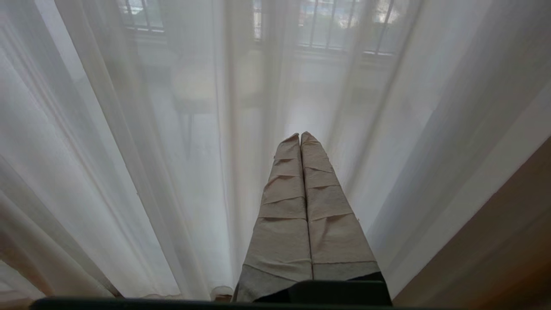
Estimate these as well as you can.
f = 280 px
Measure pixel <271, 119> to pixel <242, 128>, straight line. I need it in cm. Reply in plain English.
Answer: Taking depth into account, pixel <271, 119> and pixel <242, 128> are 6.7 centimetres apart.
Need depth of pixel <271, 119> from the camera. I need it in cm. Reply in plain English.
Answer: Looking through the camera, pixel <271, 119> is about 59.1 centimetres away.
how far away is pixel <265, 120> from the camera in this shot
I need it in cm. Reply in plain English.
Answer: The depth of pixel <265, 120> is 59.0 centimetres.
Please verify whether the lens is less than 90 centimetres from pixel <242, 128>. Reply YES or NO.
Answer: YES
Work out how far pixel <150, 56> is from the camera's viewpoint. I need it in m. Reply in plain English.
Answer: The z-distance from the camera to pixel <150, 56> is 0.501 metres.
